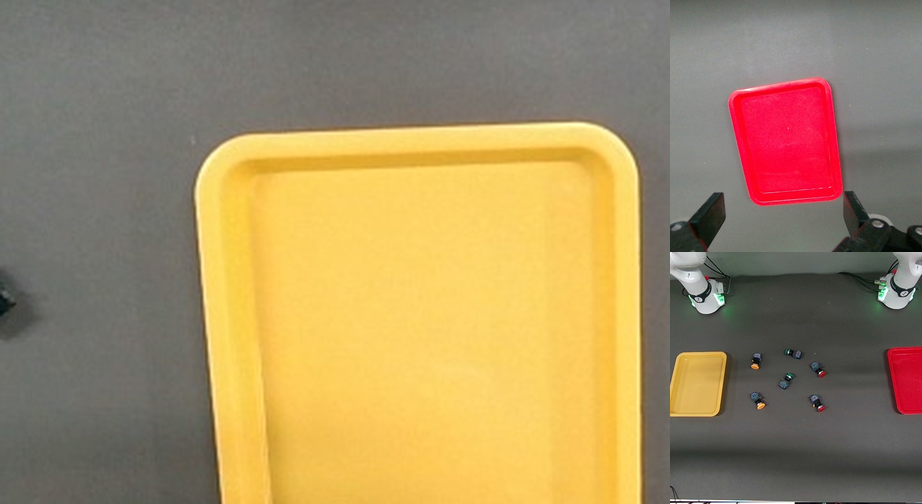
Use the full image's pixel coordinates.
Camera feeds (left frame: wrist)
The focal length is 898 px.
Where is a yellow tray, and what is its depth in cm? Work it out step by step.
Pixel: (419, 382)
Edge pixels: (210, 396), (640, 381)
Span in pixels = √((640 − 210)² + (396 − 381)²) = 430 px
Actual span ≈ 26.7 cm
Distance = focal length × actual span / span in pixels = 898 × 26.7 / 430 = 55.8 cm
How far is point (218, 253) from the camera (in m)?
0.543
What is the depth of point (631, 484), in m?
0.563
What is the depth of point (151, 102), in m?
0.560
